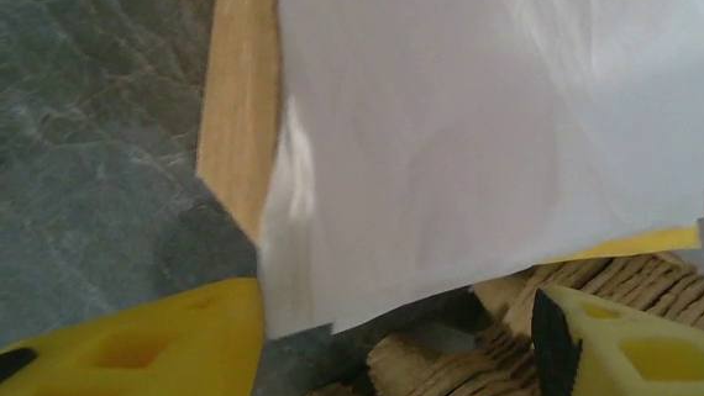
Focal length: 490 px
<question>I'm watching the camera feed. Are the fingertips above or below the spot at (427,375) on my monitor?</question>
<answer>above</answer>
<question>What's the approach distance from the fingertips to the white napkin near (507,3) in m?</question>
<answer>0.077 m</answer>
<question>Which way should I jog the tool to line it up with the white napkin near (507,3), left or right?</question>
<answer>right</answer>
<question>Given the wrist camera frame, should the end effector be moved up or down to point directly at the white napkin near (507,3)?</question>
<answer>up</answer>
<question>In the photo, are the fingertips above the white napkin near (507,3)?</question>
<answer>no</answer>
